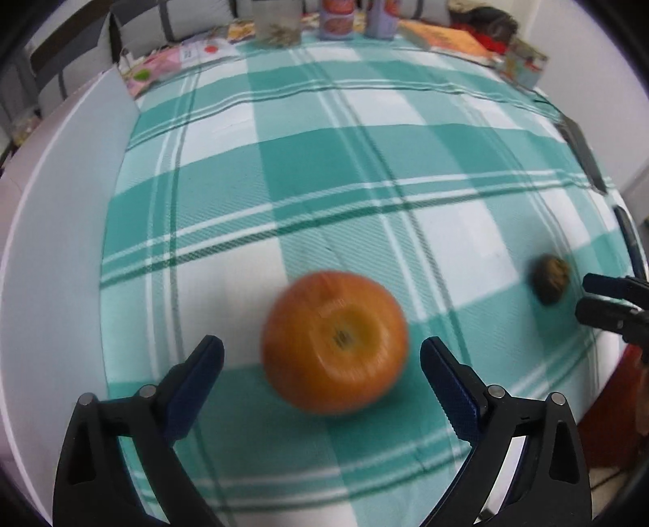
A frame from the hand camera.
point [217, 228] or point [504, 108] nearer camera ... Point [217, 228]
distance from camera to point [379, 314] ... 9 cm
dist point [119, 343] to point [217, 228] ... 12 cm
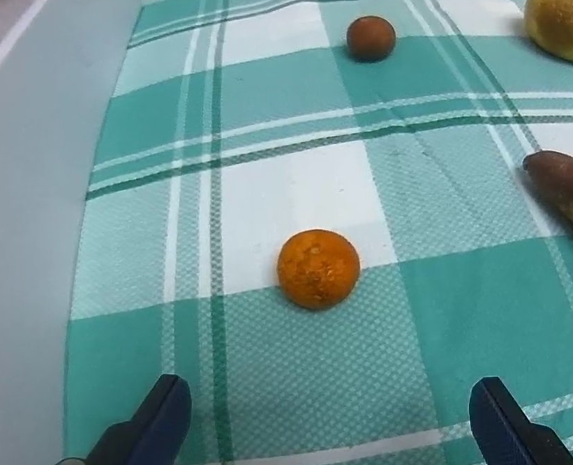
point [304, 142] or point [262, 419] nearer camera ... Point [262, 419]
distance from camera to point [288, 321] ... 17 cm
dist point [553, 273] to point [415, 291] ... 6 cm
